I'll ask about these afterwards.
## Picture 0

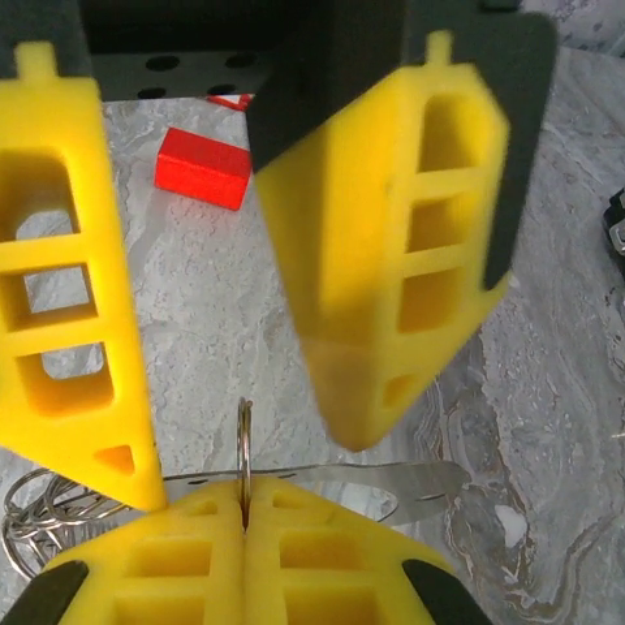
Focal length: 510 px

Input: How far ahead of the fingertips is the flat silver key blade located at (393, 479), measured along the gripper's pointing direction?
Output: Around 139 mm forward.
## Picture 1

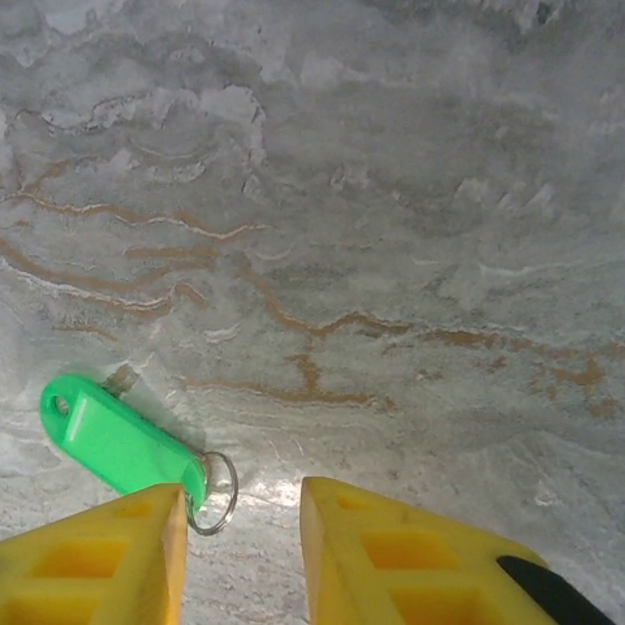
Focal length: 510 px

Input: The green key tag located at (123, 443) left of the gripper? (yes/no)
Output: Yes.
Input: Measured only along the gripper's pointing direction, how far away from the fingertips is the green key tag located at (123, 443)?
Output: 26 mm from the fingertips.
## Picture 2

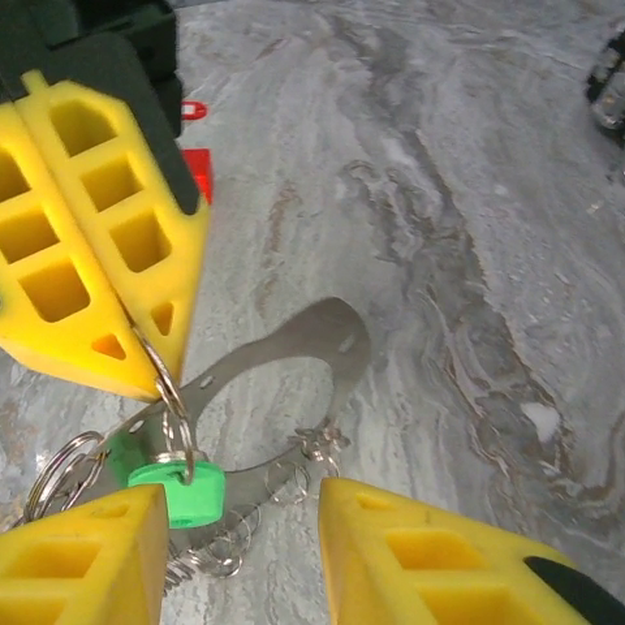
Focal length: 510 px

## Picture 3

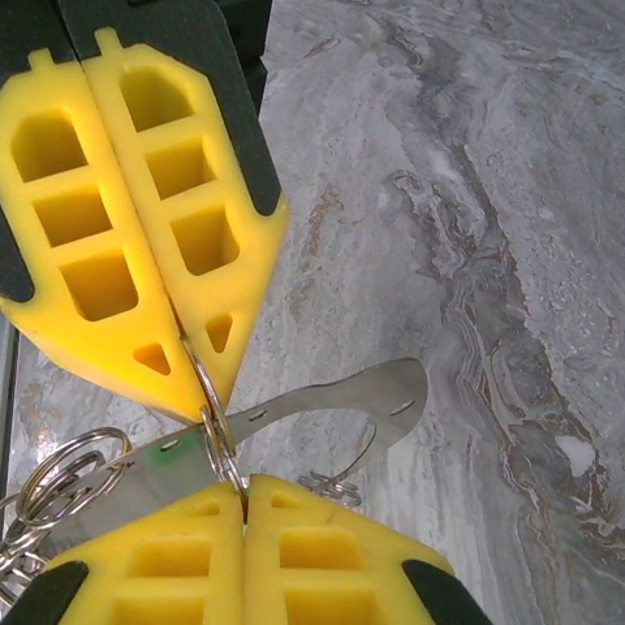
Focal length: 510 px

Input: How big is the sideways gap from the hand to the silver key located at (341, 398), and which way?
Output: Roughly 56 mm to the right for the silver key located at (341, 398).
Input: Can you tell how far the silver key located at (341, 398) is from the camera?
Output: Its depth is about 278 mm.
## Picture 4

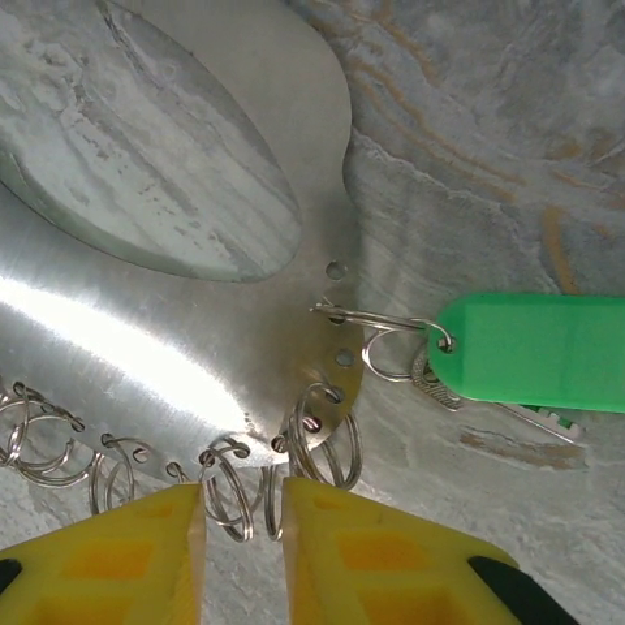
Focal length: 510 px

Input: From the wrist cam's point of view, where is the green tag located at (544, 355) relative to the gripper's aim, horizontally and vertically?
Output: The move is 58 mm to the right and 23 mm up.
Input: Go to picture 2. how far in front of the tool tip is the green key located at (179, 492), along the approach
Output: I'd say 14 mm.
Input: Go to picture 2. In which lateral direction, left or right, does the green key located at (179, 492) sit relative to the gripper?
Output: Pretty sure it's left.
